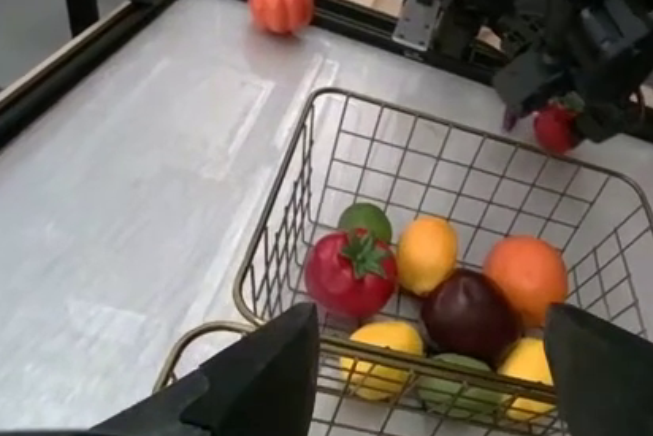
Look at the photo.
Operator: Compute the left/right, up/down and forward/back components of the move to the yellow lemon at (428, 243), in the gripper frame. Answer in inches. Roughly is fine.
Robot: right by 1 in, then down by 4 in, then forward by 12 in
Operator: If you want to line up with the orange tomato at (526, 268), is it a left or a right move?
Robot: right
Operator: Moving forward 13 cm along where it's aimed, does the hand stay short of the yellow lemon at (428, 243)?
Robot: yes
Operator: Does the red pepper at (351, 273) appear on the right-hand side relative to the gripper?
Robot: no
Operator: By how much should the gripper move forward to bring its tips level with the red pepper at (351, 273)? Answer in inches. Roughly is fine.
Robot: 9 in
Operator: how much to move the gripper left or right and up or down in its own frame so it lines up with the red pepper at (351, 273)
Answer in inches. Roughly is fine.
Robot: left by 1 in, then down by 4 in
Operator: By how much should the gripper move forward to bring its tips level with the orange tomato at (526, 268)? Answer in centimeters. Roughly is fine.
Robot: 28 cm
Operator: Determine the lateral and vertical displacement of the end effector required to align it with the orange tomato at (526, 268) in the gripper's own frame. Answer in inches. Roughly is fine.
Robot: right by 4 in, then down by 4 in
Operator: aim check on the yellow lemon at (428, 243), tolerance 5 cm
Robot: no
